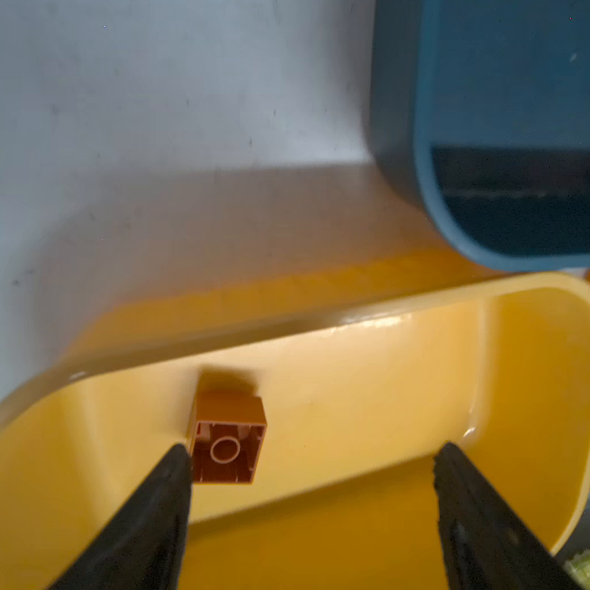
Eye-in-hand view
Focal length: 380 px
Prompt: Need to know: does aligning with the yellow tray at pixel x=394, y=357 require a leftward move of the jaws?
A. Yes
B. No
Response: B.

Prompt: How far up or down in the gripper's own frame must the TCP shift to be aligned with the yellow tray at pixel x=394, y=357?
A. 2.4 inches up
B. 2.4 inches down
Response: B.

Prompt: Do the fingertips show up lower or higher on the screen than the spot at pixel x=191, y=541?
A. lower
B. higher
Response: B.

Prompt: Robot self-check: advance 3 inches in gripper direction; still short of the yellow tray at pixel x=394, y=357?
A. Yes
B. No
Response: A.

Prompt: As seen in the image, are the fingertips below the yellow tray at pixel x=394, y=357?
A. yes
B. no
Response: A.

